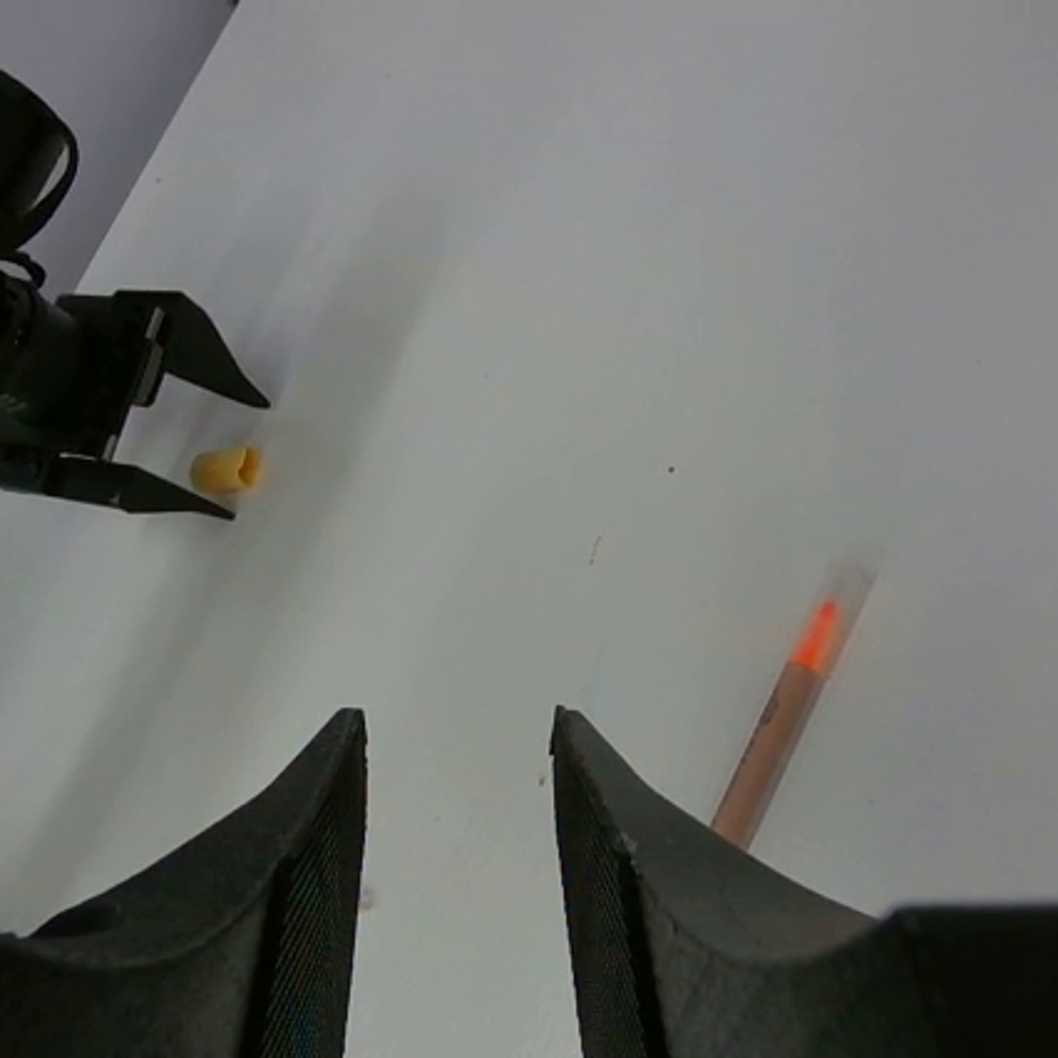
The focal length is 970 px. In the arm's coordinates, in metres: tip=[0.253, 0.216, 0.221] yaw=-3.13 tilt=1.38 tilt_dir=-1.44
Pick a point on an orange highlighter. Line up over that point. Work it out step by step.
Orange highlighter: pixel (818, 644)
Going straight down, the gripper lands at: (794, 924)
Error right in the picture: about 0.024 m
Error up in the picture: about 0.089 m
Picture right, in the arm's axes = (cos(yaw), sin(yaw)) = (cos(-3.13), sin(-3.13)) = (-1.000, -0.012)
Picture up, in the arm's axes = (-sin(yaw), cos(yaw)) = (0.012, -1.000)
Move = error right * picture right + error up * picture up = 0.024 * (-1.000, -0.012) + 0.089 * (0.012, -1.000) = (-0.023, -0.089) m
Goal = tip + move = (0.253, 0.216) + (-0.023, -0.089) = (0.230, 0.127) m
Distance to move = sqrt((-0.023)^2 + (-0.089)^2) = 0.092 m
Lined up already (within 0.02 m)? 0.092 >= 0.02, so no
